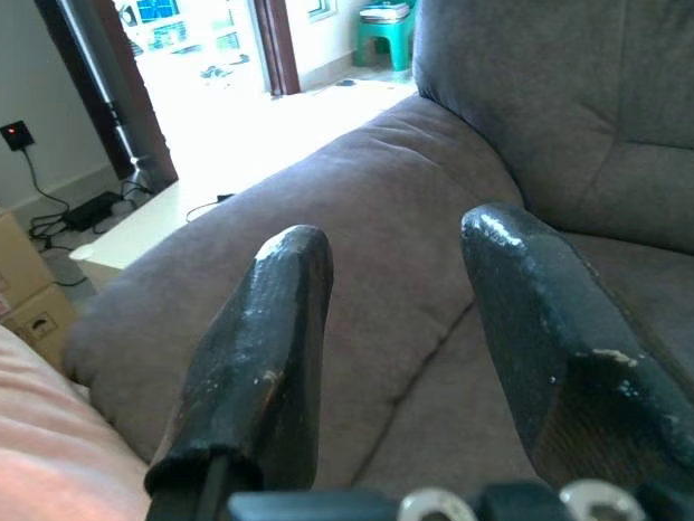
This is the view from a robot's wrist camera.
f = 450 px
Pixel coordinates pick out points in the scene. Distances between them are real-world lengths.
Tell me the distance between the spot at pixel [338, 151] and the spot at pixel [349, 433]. About 12.8 inches.
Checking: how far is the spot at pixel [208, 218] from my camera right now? About 16.8 inches.
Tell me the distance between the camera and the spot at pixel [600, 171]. About 20.9 inches.
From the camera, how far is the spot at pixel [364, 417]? About 13.9 inches.
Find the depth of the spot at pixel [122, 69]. About 35.2 inches.
